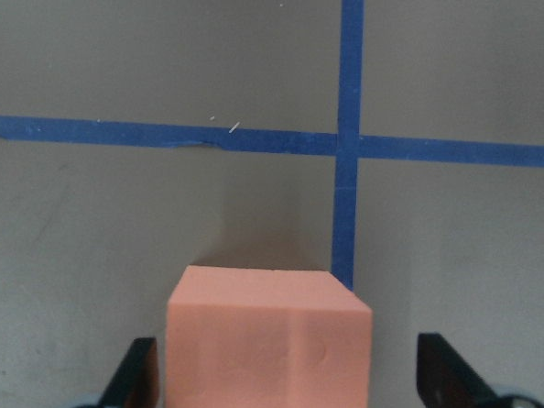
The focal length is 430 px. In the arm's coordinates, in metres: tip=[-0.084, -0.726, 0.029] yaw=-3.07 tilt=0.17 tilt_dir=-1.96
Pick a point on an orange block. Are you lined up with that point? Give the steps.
Orange block: at (260, 339)
Where the gripper would land: (284, 345)
Error right in the image ≈ -0.012 m
Error up in the image ≈ 0.014 m
Image right, in the arm's axes = (cos(yaw), sin(yaw)) = (cos(-3.07), sin(-3.07)) = (-0.997, -0.072)
Image up, in the arm's axes = (-sin(yaw), cos(yaw)) = (0.072, -0.997)
Move = error right × image right + error up × image up = -0.012 × (-0.997, -0.072) + 0.014 × (0.072, -0.997) = (0.013, -0.013) m
Target = tip + move = (-0.084, -0.726) + (0.013, -0.013) = (-0.071, -0.739) m
Distance to move = √(0.013² + (-0.013)²) = 0.018 m
Lined up (within 0.02 m)? 0.018 < 0.02, so yes
